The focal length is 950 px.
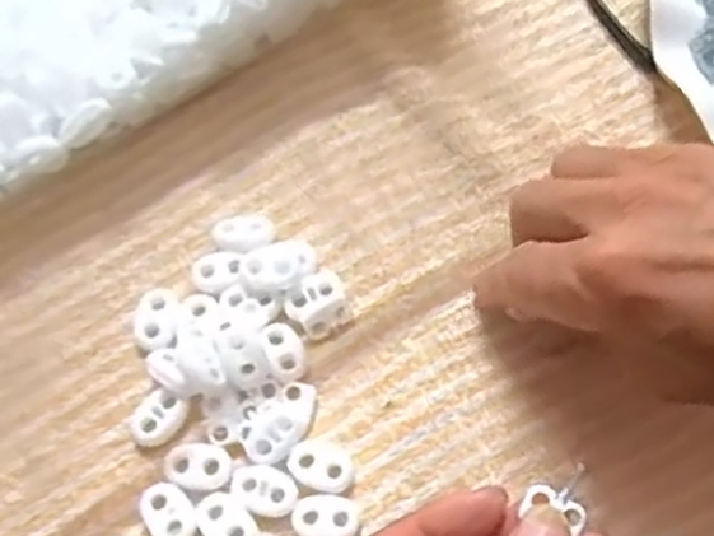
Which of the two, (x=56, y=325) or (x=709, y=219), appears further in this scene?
(x=56, y=325)

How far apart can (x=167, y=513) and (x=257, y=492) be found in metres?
0.030

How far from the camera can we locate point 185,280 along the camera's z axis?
0.359m

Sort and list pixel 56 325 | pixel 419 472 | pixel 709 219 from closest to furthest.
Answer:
pixel 709 219
pixel 419 472
pixel 56 325

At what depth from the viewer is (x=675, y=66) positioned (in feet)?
1.181

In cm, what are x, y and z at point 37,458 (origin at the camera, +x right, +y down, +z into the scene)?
(-10.9, 6.6, 34.6)

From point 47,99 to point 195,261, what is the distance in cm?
7.8

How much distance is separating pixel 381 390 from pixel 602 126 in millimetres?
138

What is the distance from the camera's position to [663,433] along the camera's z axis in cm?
32.6

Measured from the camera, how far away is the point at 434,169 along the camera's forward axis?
37.2cm

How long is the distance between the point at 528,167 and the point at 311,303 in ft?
0.329

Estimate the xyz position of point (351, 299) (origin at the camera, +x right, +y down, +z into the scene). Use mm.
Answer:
(-1, 12, 355)

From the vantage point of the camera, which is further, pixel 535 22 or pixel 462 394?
pixel 535 22

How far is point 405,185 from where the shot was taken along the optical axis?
14.61 inches

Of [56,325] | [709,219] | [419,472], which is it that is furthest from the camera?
[56,325]

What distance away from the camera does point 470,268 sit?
357mm

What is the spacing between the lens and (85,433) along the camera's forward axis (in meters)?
0.347

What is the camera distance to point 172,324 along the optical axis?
13.89 inches

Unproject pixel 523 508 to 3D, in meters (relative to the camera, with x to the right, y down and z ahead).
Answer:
(0.048, 0.069, 0.271)

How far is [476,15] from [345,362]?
15.9 cm

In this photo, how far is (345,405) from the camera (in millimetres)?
342

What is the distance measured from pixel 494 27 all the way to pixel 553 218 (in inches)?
4.94
